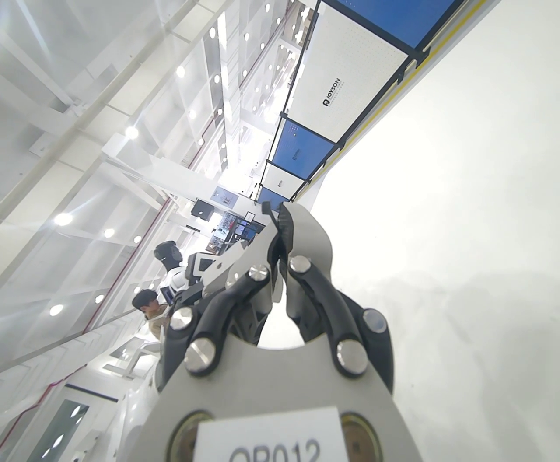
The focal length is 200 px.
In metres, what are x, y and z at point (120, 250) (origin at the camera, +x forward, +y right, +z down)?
(4.147, -3.715, 0.727)

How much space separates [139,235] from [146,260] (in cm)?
67.2

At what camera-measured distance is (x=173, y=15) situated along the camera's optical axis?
10.466 ft

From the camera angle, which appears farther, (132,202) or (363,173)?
(132,202)

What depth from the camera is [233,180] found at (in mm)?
5363

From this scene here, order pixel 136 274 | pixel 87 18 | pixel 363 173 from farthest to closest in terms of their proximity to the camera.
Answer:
pixel 136 274, pixel 87 18, pixel 363 173

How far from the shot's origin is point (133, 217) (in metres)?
4.130

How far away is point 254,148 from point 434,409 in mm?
5837

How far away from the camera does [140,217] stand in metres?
4.287

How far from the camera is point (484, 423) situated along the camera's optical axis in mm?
104

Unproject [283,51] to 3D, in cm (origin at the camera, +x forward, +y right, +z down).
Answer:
(523.7, -29.6, -442.3)

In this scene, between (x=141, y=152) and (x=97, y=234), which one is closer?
(x=141, y=152)

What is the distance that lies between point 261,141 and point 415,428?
5.888m

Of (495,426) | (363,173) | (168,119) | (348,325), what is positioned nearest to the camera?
(348,325)

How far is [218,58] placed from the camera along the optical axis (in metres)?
4.115

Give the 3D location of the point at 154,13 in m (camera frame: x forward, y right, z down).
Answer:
(2.999, -2.164, -3.132)

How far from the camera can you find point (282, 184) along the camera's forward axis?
324.7 centimetres

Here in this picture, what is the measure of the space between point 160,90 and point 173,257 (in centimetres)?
349.1

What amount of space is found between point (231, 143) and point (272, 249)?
5.851 metres

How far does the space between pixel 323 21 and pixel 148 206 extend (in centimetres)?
469.7

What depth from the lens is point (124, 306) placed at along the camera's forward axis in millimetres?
4607

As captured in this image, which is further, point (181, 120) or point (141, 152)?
point (181, 120)

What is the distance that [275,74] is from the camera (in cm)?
527.4
